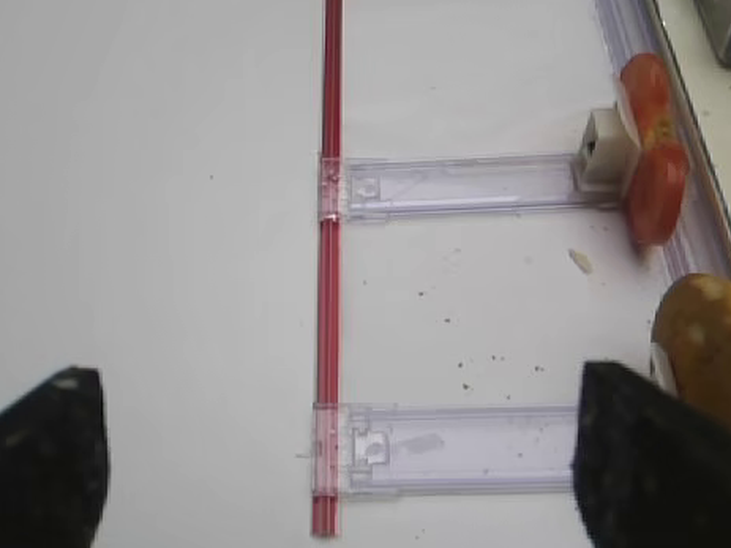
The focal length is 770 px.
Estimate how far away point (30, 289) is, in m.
0.391
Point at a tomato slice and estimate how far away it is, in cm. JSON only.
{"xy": [656, 193], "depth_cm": 33.5}
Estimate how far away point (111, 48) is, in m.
0.484
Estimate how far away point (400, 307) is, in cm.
36.8
